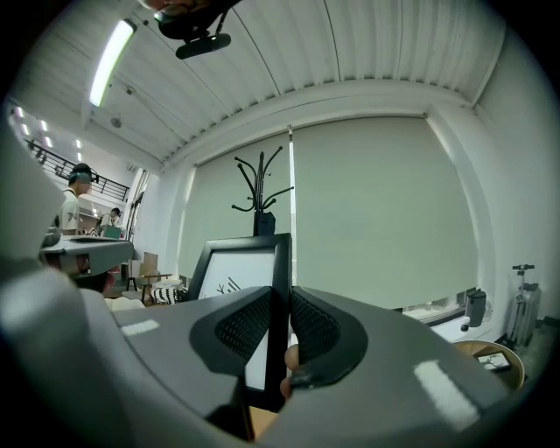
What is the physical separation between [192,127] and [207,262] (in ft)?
7.926

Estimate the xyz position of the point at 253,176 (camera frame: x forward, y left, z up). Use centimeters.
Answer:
(142.4, 32.1, 50.6)

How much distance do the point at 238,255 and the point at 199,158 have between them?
2.411 m

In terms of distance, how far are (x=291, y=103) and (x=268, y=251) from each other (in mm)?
1707

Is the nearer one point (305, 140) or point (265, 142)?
point (305, 140)

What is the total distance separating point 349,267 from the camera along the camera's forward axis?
889 millimetres

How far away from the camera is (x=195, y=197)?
1.775 meters

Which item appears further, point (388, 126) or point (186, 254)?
point (186, 254)

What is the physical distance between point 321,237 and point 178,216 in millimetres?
2031

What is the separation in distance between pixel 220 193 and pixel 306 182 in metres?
1.087

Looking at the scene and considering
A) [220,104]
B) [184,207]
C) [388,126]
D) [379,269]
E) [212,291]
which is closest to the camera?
[212,291]

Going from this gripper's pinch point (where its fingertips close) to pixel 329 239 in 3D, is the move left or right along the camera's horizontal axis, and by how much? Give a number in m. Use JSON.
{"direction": "right", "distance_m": 0.381}

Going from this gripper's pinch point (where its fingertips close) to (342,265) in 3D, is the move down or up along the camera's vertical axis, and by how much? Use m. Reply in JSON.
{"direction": "down", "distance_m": 0.282}

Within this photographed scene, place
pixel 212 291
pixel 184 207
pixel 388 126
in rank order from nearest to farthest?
pixel 212 291 < pixel 388 126 < pixel 184 207

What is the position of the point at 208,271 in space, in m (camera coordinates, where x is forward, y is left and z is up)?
(0.127, 0.079, -0.055)

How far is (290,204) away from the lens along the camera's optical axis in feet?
3.865

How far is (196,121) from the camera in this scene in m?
1.447

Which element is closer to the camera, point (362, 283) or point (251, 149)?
point (362, 283)

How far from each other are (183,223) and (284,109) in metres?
2.098

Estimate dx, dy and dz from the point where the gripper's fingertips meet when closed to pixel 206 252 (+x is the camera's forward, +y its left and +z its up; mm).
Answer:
(32, 80, 17)

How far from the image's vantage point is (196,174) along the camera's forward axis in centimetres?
193.4

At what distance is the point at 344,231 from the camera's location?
0.963m

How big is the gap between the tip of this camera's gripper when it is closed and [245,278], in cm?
3.0

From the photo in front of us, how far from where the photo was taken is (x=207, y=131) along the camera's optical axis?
1.624 meters

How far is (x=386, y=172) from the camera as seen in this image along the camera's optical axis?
92.1cm

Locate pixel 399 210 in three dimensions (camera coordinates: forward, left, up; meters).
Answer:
(0.830, -0.924, 0.084)

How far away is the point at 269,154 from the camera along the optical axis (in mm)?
1419
